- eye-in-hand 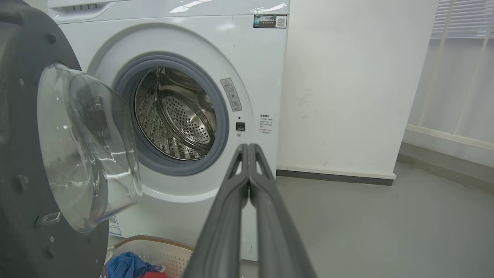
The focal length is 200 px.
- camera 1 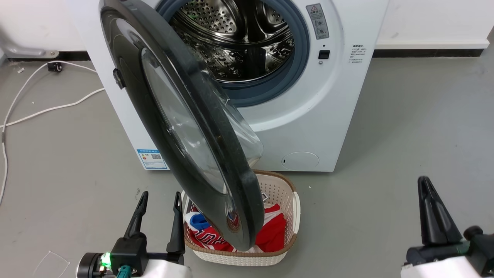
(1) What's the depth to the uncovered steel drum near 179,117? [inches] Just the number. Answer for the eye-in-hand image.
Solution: 36.6
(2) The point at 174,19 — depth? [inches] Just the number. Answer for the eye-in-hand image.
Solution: 16.4
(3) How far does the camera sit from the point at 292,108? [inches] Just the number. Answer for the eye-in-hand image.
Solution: 40.7
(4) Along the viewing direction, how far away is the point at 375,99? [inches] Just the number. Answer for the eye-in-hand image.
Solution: 37.2
